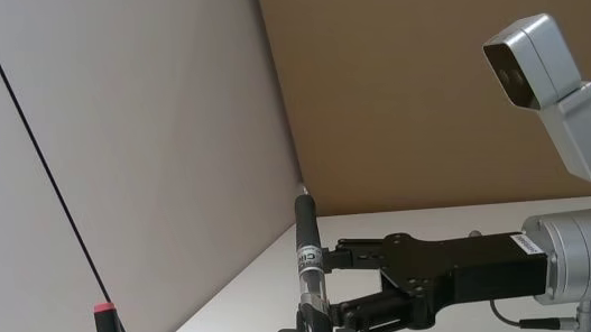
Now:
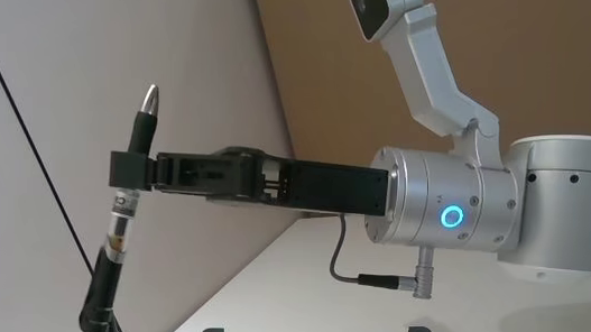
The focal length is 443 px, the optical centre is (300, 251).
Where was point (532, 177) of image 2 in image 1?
moved
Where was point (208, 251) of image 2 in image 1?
[210, 251]
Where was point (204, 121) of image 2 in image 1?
[206, 121]
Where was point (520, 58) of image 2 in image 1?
hidden
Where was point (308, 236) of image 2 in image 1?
hidden
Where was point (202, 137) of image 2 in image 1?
[204, 136]
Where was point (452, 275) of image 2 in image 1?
hidden
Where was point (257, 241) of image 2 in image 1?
[259, 241]
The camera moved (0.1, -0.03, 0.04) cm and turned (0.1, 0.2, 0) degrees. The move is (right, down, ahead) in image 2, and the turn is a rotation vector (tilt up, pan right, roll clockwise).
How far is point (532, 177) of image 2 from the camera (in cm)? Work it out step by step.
Match in image 1: it moved, so can't triangulate
Depth ≈ 26.4 cm
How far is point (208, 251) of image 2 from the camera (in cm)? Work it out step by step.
Match in image 1: (210, 251)
Lens distortion: small
With the camera's turn undone = (210, 251) rotated by (-0.1, -0.2, 0) degrees = (208, 252)
Disparity in y = 252 - 251 = 1 px, too small to triangulate
Depth ≈ 63.1 cm
